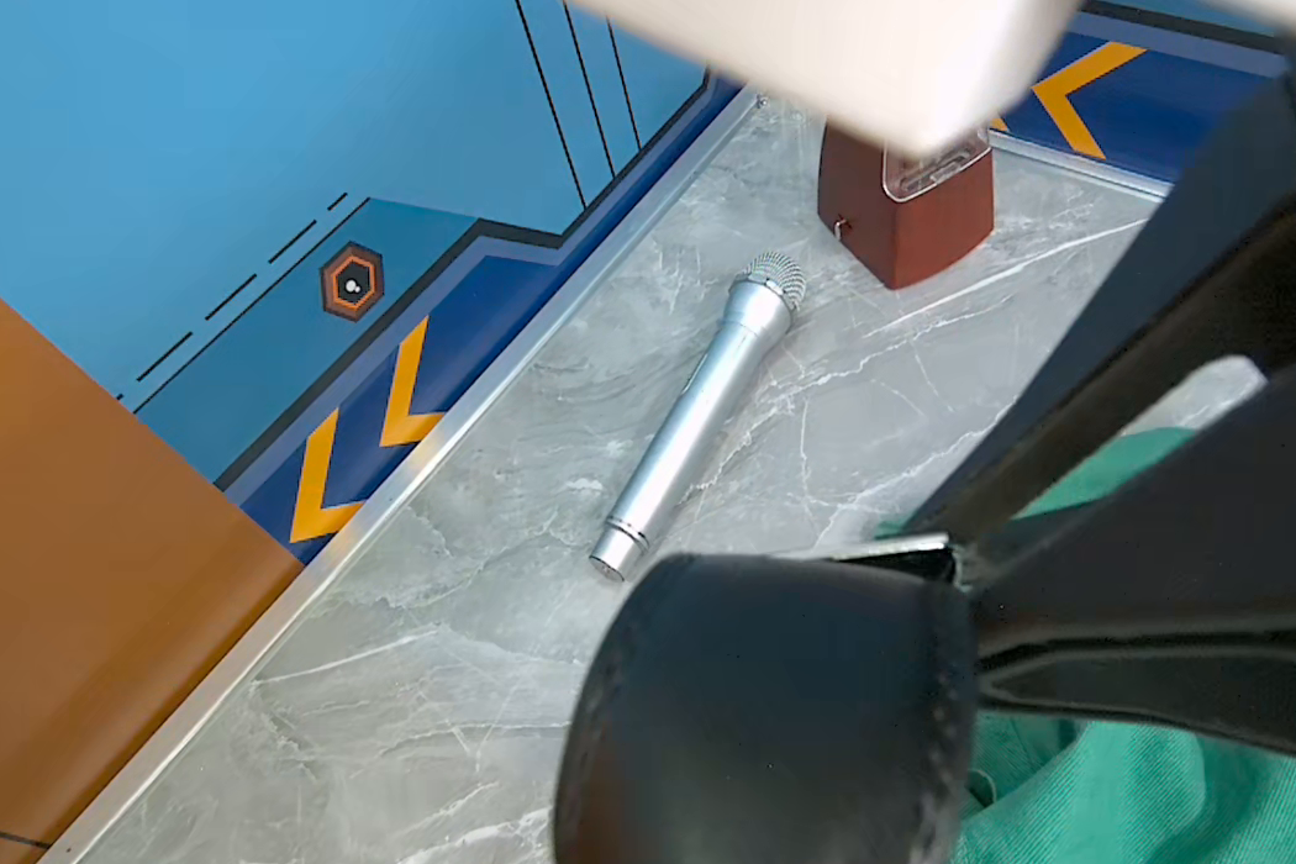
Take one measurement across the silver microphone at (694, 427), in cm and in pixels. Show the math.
Physical size ≈ 24.6 cm
Edge pixels: (614, 576), (787, 256)
Apparent size = √((787 - 614)² + (576 - 256)²) = 364 px
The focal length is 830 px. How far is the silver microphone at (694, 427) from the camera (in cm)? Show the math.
Distance = focal length × physical size / apparent size = 830 × 24.6 / 364 = 56.1 cm
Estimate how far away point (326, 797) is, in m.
0.460
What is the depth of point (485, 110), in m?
0.543
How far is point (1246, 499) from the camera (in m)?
0.077
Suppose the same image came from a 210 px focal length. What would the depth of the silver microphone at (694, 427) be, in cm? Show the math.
Distance = focal length × physical size / apparent size = 210 × 24.6 / 364 = 14.2 cm
